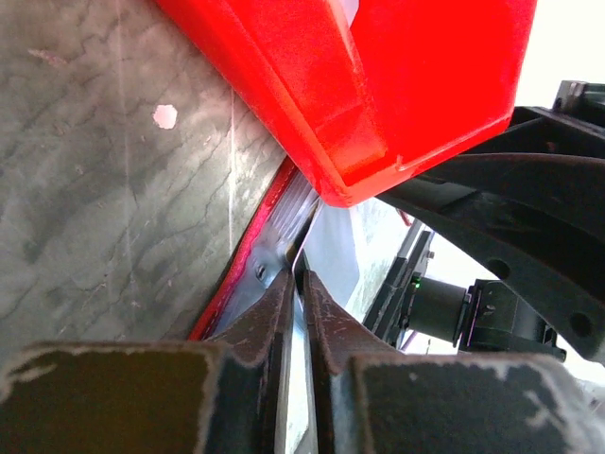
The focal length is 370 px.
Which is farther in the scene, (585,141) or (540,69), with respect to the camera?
(540,69)

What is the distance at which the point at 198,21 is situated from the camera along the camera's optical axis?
0.07 m

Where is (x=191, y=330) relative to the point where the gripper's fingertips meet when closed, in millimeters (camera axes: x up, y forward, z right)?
(-16, -24, -39)

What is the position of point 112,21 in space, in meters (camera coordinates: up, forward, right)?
(0.046, 0.080, -0.041)

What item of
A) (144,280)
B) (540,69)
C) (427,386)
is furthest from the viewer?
(540,69)

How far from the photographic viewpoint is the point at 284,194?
15.6cm

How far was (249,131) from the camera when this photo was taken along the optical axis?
5.10 inches

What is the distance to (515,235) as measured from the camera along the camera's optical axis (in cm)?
13.6

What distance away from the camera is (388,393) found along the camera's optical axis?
0.03m

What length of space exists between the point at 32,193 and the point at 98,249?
0.02 meters

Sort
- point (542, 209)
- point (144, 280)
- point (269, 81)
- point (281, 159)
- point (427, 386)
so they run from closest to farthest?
point (427, 386) < point (269, 81) < point (144, 280) < point (542, 209) < point (281, 159)

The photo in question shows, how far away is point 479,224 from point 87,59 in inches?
5.40

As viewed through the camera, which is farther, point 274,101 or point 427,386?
point 274,101

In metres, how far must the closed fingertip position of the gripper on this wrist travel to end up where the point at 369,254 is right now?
0.15

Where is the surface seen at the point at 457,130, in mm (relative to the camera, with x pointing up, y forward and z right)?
(34, 124, 52)

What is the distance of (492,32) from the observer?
130mm

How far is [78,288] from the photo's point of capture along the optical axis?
0.09 meters

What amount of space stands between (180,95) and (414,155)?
0.08 m

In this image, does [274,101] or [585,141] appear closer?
[274,101]

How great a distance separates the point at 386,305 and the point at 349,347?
318mm

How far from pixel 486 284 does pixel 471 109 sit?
30.5cm

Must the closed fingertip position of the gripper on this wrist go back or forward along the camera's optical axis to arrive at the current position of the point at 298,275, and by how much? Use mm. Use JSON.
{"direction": "back", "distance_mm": 20}

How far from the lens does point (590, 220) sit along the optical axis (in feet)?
0.36

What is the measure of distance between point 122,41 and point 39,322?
0.213ft

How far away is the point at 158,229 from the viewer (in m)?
0.10

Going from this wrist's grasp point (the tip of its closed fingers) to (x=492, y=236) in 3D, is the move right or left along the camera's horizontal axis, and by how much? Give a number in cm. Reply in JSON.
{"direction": "right", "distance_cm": 7.1}

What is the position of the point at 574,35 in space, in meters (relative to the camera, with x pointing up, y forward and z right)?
(0.228, 0.432, 0.321)
